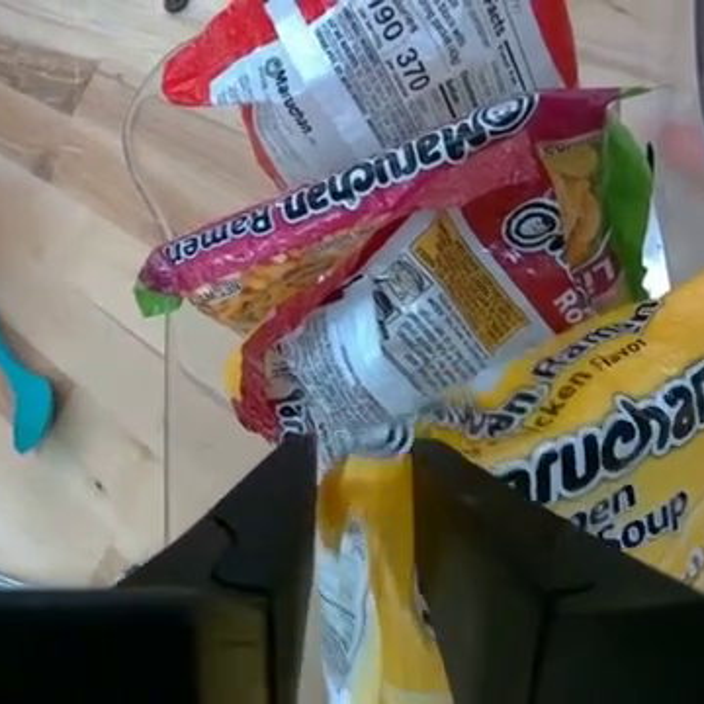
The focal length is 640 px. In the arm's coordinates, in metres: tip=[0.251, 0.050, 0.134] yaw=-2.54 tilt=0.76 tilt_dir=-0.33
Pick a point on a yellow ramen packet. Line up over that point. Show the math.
Yellow ramen packet: at (599, 423)
Where the gripper would land: (366, 462)
Offset right in the image ≈ 0.035 m
Offset up in the image ≈ 0.008 m
Image right, in the arm's axes = (cos(yaw), sin(yaw)) = (cos(-2.54), sin(-2.54)) = (-0.824, -0.566)
Image up, in the arm's axes = (-sin(yaw), cos(yaw)) = (0.566, -0.824)
Move = offset right × image right + offset up × image up = 0.035 × (-0.824, -0.566) + 0.008 × (0.566, -0.824) = (-0.024, -0.026) m
Target = tip + move = (0.251, 0.050) + (-0.024, -0.026) = (0.227, 0.024) m
Length of the move = √((-0.024)² + (-0.026)²) = 0.035 m
Lined up before the move (within 0.02 m)? 0.035 ≥ 0.02, so no
